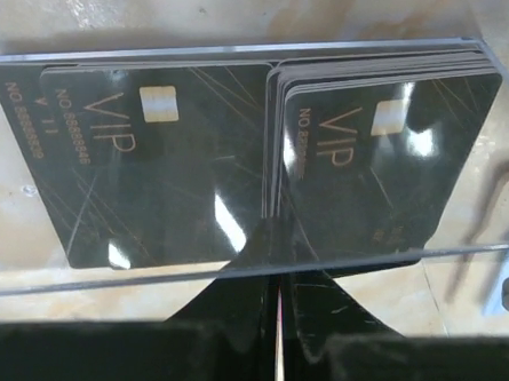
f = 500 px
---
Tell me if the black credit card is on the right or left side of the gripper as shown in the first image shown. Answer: right
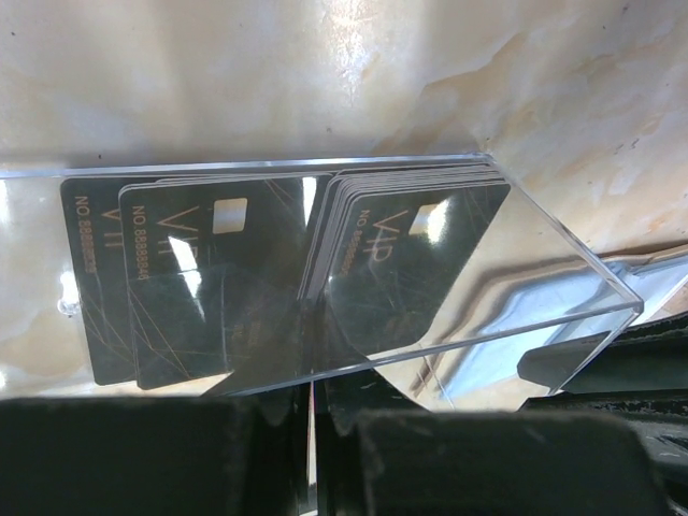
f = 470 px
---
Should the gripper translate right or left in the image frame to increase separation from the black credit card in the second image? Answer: right
